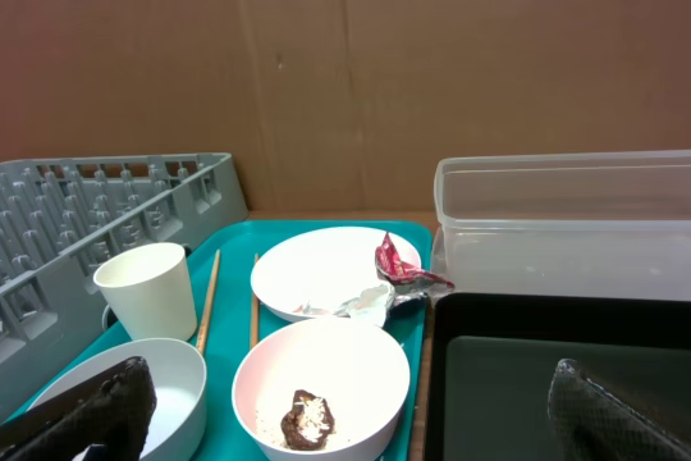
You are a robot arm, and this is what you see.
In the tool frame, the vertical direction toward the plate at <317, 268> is down.
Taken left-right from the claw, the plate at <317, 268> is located 4 centimeters to the left.
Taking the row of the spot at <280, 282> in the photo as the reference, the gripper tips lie below it.
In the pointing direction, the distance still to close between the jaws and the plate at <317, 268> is 36 centimeters.
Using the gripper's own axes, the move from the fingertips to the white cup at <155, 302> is 17 centimeters to the left, 14 centimeters down and 23 centimeters forward.
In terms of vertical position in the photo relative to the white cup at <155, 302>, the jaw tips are further down.
